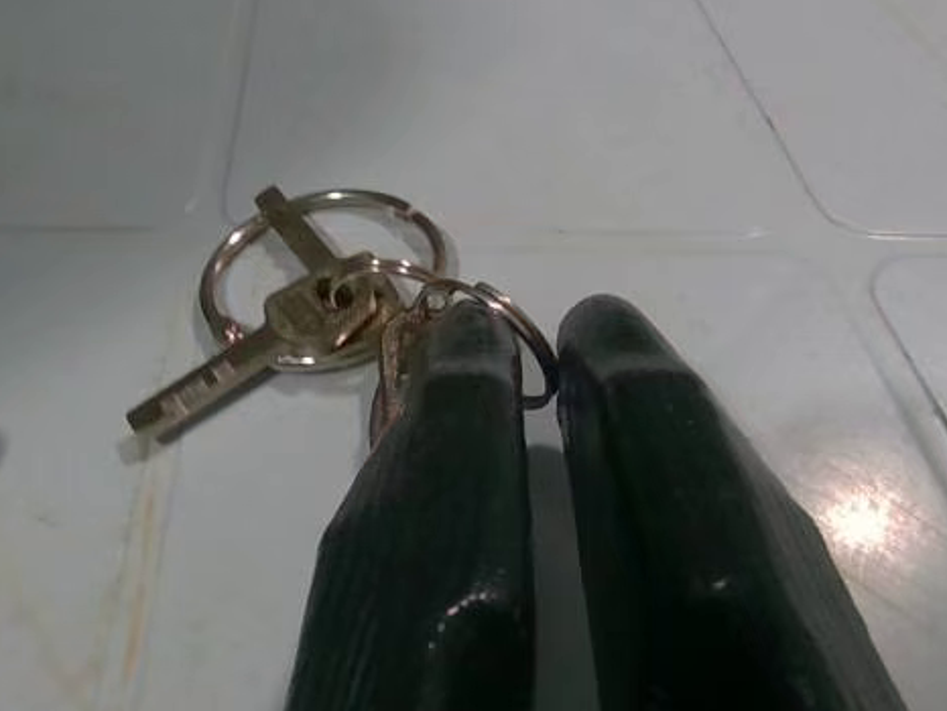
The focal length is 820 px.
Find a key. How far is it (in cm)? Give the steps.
Pixel: (311, 326)
Edge pixels: (128, 417), (367, 287)
Apparent span = sqrt((367 - 128)^2 + (417 - 287)^2) = 272 px
Real span: about 3.7 cm
Depth = focal length * real span / apparent span = 820 * 3.7 / 272 = 11.2 cm
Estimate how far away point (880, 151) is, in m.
0.151
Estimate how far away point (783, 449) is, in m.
0.108
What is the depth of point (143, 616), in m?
0.095
